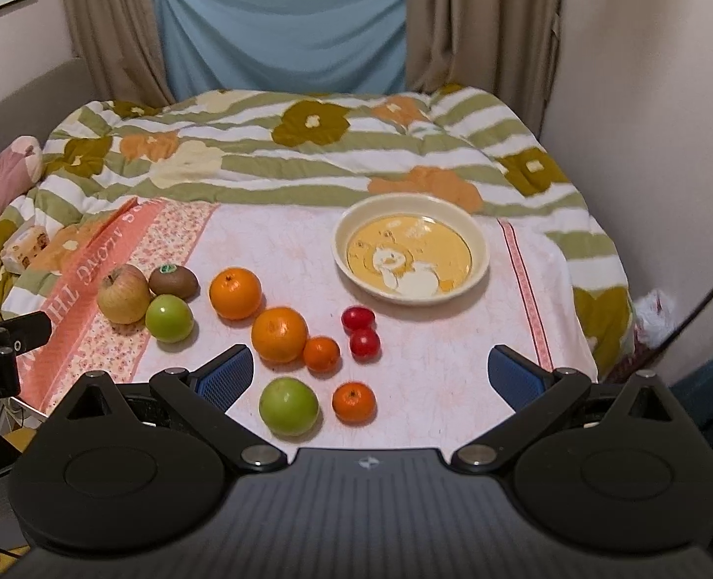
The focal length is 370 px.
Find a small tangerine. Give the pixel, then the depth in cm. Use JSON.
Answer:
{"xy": [320, 352], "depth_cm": 35.1}

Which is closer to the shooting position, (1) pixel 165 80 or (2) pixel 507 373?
(2) pixel 507 373

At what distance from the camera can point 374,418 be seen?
0.334 metres

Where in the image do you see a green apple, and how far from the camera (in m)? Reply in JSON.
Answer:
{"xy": [169, 317], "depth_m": 0.361}

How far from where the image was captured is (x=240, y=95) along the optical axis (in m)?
1.213

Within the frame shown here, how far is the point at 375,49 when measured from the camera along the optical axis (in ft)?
4.459

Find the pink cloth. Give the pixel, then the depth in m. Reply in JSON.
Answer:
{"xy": [283, 233], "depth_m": 0.511}

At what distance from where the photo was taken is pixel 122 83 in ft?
4.132

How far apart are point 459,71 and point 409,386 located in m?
1.246

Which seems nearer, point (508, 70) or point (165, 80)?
point (508, 70)

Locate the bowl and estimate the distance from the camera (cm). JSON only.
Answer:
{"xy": [480, 259], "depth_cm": 44.3}

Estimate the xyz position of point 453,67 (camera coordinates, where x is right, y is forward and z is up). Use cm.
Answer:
(35.3, 113.4, 80.5)

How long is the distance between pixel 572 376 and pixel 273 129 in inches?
46.13

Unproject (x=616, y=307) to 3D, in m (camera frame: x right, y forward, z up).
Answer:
(0.536, 0.626, -0.047)

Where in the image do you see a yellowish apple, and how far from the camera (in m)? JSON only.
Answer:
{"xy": [123, 294], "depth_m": 0.365}

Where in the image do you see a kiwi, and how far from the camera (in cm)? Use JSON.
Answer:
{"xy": [173, 280], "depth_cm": 40.7}

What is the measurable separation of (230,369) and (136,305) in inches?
13.60

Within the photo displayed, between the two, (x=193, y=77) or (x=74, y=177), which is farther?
(x=193, y=77)

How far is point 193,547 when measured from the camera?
3.7cm

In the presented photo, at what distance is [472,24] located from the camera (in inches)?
40.61

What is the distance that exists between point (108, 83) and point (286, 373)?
1.776 m

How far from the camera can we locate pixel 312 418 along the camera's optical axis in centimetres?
30.8

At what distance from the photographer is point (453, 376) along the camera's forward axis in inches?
14.26
